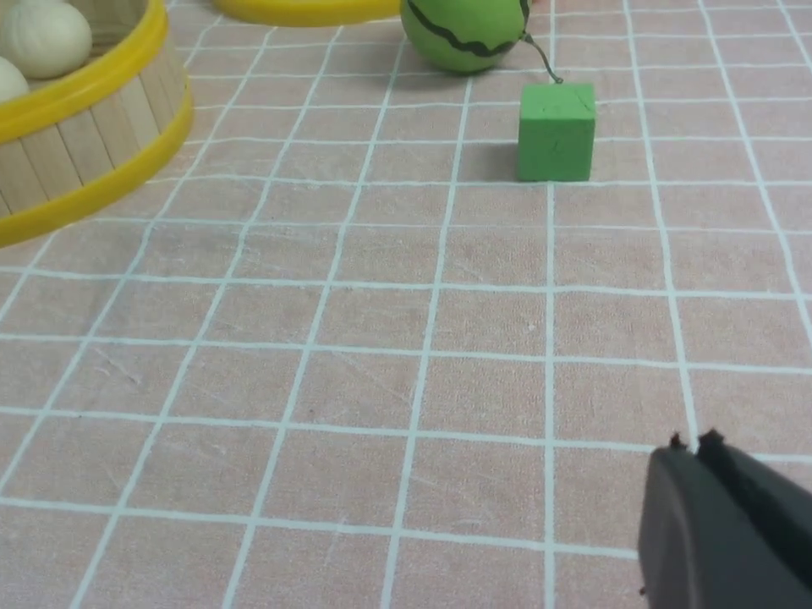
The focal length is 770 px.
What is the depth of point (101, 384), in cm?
31.2
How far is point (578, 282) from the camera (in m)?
0.329
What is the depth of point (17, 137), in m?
0.364
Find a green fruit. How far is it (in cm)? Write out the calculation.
Location: (463, 32)
Opposite edges: (407, 36), (522, 36)
Span in the image = 522 - 407 = 115 px
Physical span ≈ 6.7 cm
Distance from the camera = focal length × physical span / span in the image = 770 × 6.7 / 115 = 44.9 cm
